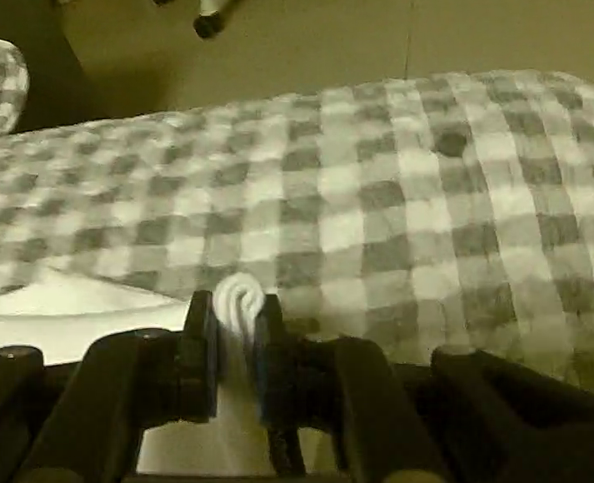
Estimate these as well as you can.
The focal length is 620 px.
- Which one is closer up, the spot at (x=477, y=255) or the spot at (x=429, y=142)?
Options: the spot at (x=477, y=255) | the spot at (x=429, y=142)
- the spot at (x=477, y=255)
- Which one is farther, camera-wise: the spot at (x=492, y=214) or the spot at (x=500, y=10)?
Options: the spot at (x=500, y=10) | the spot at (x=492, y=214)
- the spot at (x=500, y=10)
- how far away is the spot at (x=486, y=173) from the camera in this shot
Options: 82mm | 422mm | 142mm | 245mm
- 245mm
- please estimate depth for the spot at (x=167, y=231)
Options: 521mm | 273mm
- 273mm
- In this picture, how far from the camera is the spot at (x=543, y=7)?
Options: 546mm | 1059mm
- 1059mm
